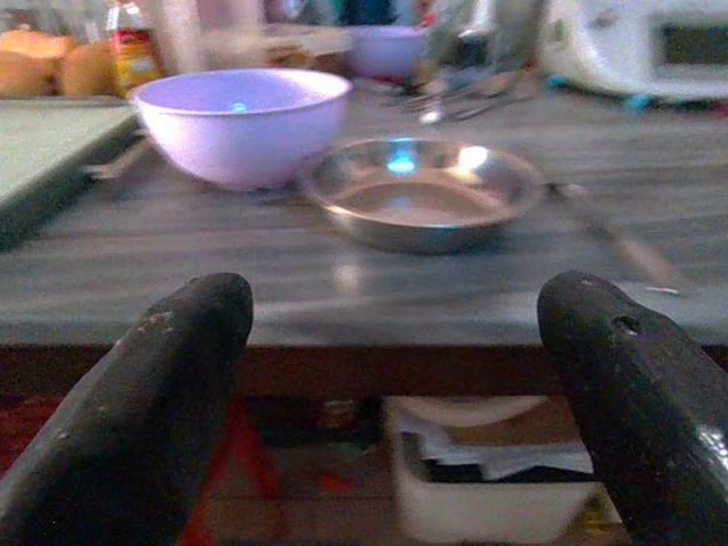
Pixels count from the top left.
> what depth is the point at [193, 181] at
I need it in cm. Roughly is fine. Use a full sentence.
The distance from the camera to the point at [193, 181] is 33 centimeters.
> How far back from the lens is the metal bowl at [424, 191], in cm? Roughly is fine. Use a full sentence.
The metal bowl at [424, 191] appears at a camera distance of 31 centimeters.
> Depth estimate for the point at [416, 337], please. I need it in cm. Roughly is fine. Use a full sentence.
The point at [416, 337] has a depth from the camera of 21 centimeters.
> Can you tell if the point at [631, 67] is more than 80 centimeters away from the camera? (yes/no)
No.
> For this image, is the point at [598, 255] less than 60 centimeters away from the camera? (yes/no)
Yes.
